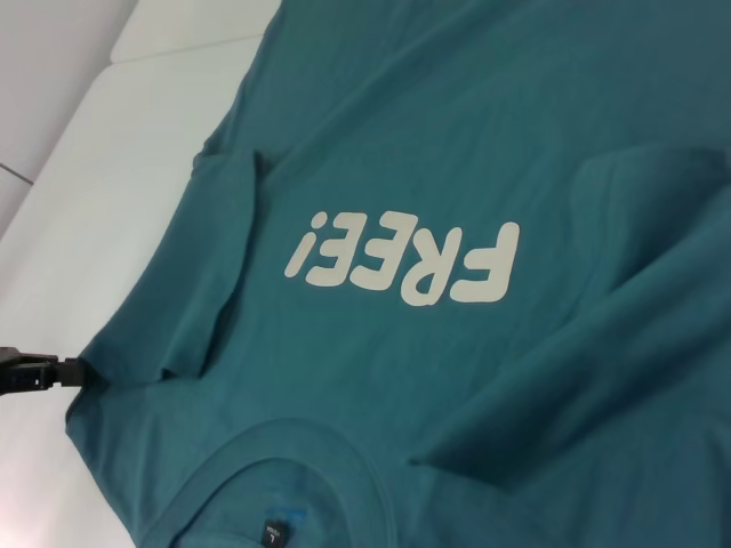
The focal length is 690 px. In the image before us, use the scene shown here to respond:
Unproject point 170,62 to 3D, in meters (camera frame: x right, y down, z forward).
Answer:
(-0.222, -0.237, 0.772)

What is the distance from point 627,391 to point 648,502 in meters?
0.046

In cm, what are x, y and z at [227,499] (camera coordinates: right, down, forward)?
(-8.7, 13.4, 41.9)

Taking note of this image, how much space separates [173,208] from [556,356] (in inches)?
16.85

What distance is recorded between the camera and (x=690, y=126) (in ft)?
1.124

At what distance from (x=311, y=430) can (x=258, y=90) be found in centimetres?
34.0

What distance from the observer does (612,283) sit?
1.069 ft

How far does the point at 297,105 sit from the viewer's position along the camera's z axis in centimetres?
57.0

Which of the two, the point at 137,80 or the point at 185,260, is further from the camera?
the point at 137,80

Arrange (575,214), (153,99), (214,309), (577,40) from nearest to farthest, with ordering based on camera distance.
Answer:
1. (575,214)
2. (577,40)
3. (214,309)
4. (153,99)

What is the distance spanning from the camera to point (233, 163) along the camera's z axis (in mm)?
558

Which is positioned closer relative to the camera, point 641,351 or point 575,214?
point 641,351

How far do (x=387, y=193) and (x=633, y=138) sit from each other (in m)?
0.159

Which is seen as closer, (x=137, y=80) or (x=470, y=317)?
(x=470, y=317)

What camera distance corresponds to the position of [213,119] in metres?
0.654

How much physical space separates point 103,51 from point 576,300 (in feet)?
2.627

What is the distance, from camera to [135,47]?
0.855 m

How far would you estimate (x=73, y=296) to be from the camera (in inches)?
26.17

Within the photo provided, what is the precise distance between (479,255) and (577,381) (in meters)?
0.107

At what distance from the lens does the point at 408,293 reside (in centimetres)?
40.5

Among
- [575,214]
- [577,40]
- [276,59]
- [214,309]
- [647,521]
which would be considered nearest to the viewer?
[647,521]

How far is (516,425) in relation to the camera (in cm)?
30.6

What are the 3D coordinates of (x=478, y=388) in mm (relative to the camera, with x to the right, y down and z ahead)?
(53, 56, 348)
